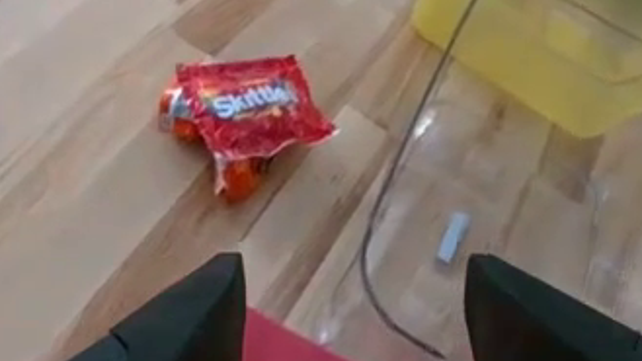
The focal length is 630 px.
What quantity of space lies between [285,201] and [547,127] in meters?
0.22

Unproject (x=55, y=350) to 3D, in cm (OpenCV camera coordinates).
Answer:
(-12.8, 8.2, 30.0)

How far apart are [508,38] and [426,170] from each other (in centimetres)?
11.6

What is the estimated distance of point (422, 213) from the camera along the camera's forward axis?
0.41 m

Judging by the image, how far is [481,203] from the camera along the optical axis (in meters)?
0.43

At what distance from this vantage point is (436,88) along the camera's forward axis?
0.47m

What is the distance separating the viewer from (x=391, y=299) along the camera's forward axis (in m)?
0.37

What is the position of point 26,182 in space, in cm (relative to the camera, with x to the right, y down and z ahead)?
(-15.9, 0.1, 33.7)

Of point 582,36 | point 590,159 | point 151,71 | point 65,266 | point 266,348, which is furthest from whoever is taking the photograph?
point 590,159

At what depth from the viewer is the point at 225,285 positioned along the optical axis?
8.9cm

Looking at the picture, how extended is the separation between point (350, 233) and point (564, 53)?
19.5cm

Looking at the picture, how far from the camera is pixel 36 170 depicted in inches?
13.46

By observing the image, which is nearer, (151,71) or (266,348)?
(266,348)

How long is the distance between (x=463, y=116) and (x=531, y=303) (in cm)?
38.8

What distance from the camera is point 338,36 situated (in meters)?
0.47

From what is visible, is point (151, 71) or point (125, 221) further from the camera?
point (151, 71)

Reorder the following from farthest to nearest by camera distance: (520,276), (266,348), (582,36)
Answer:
(582,36)
(266,348)
(520,276)

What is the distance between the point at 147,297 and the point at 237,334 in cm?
24.5

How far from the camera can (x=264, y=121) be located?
0.36 m

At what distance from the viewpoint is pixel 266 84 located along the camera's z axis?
380 mm

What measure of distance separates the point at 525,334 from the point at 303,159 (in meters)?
0.32

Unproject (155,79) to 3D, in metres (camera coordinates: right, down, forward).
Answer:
(-0.105, -0.064, 0.397)

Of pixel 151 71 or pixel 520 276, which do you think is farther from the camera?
pixel 151 71
